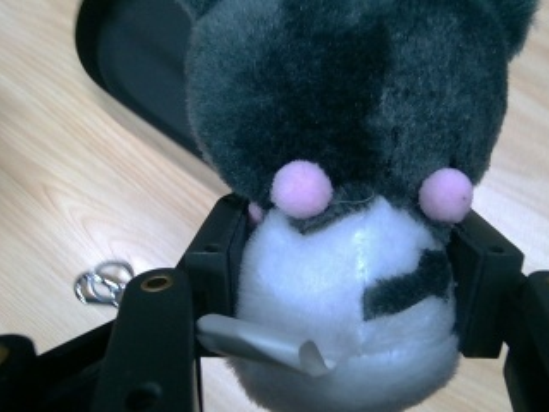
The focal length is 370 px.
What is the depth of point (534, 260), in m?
0.267
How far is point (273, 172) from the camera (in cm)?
8.0
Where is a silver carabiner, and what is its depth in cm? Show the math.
Location: (102, 284)
Endpoints: (101, 303), (105, 262)
Size in pixels = √((105 - 101)² + (303 - 262)²) = 41 px
True size ≈ 3.1 cm
Distance from the camera = focal length · true size / size in pixels = 370 · 3.1 / 41 = 28.0 cm
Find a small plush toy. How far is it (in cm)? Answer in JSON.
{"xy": [345, 90], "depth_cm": 7.1}
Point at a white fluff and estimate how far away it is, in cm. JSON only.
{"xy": [307, 272], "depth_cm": 7.6}
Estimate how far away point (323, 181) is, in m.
0.074
